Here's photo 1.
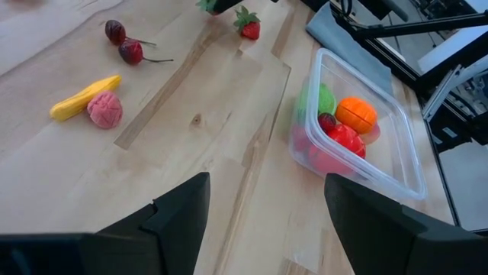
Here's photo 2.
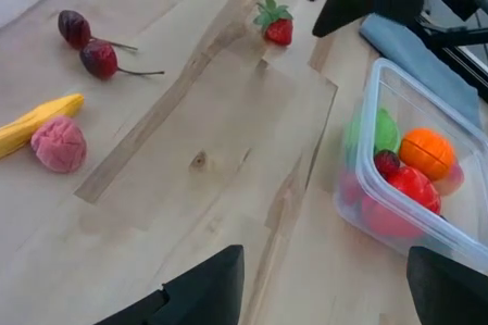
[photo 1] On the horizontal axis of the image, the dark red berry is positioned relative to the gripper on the left.
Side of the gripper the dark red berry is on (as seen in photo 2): left
